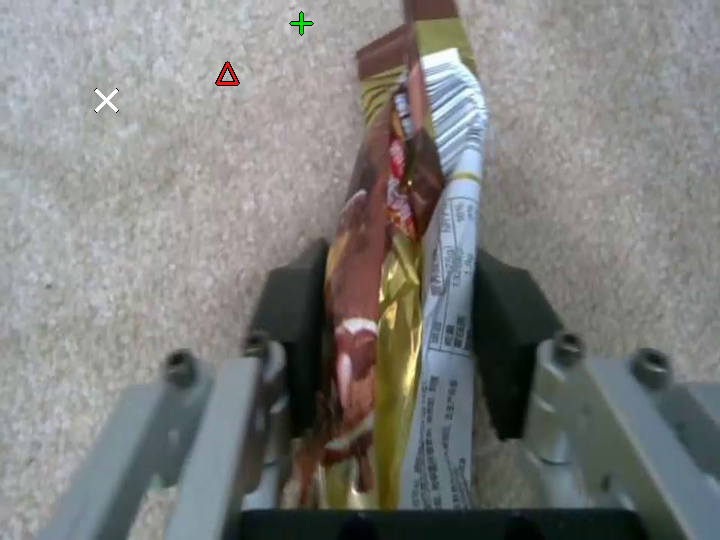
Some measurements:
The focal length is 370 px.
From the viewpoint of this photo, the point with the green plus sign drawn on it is 156 mm away.
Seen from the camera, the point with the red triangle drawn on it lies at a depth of 148 mm.
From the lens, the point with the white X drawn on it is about 147 mm away.
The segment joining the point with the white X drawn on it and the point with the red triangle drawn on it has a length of 50 mm.
